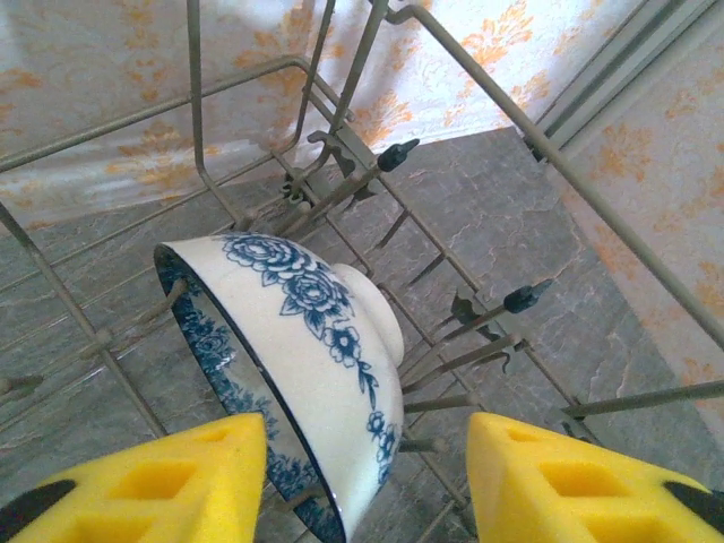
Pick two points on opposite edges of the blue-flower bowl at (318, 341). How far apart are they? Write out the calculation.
Real size ≈ 8.8 cm
Edge pixels: (230, 233), (385, 481)
Size in the image = √((385 − 230)² + (481 − 233)²) = 292 px
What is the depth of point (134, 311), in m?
0.244
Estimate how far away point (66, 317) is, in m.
0.233
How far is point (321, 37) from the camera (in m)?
0.219
